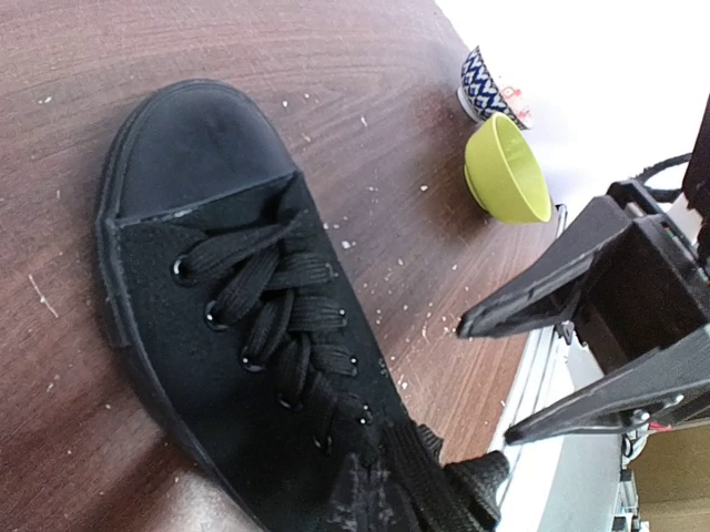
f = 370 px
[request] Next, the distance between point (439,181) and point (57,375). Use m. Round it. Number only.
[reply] 0.29
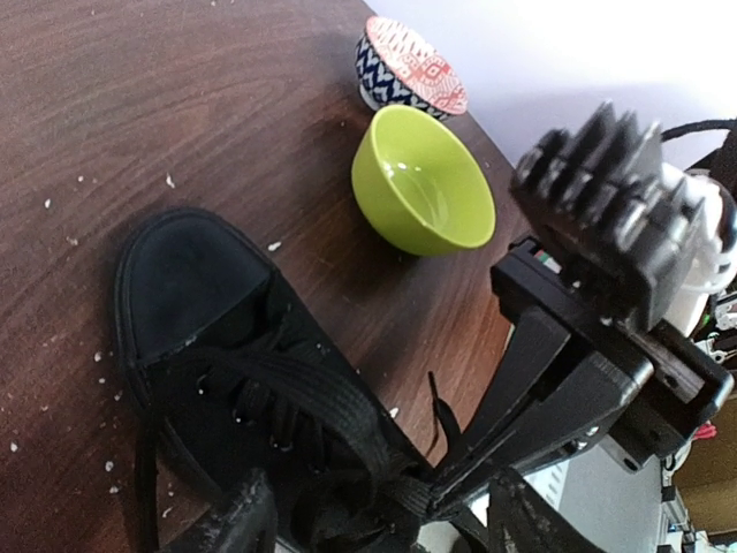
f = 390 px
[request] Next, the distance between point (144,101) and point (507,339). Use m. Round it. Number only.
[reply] 0.32
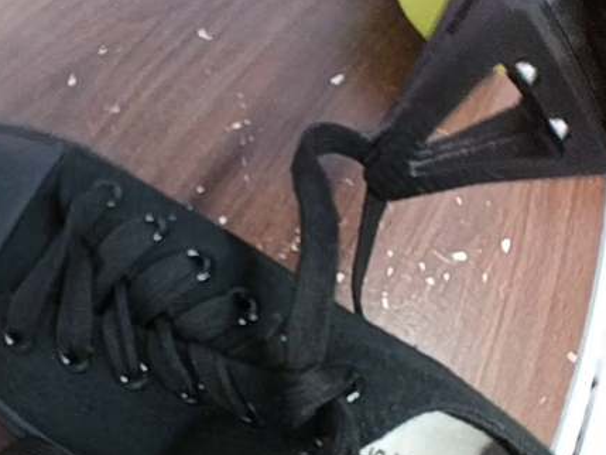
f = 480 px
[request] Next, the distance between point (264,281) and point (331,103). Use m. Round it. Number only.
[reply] 0.13
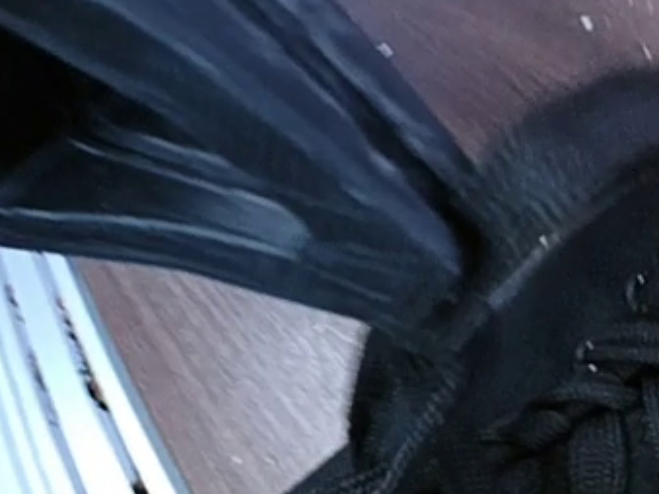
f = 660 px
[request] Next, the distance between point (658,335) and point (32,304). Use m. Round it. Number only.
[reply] 0.28
